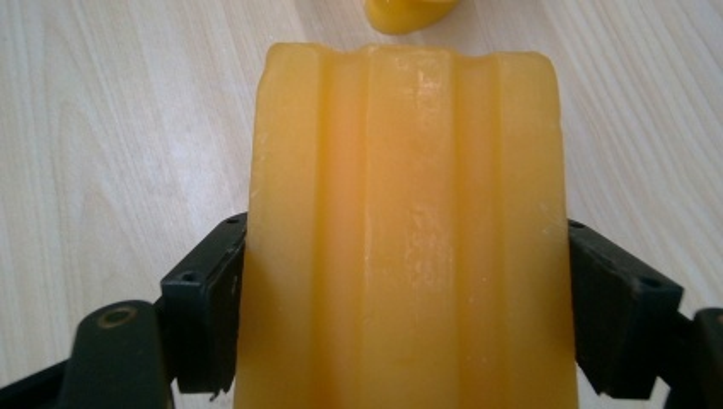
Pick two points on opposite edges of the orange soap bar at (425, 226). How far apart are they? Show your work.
Real size ≈ 6.5 cm
Edges: (249, 226), (565, 226)
Size in the image = 565 - 249 = 316 px
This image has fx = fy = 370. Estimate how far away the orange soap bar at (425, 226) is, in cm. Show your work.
Depth = focal length · real size / size in the image = 370 · 6.5 / 316 = 7.6 cm
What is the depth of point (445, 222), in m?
0.074
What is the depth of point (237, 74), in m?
0.168
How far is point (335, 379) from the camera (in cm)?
7.1
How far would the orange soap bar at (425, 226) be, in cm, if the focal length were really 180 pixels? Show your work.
Depth = focal length · real size / size in the image = 180 · 6.5 / 316 = 3.7 cm
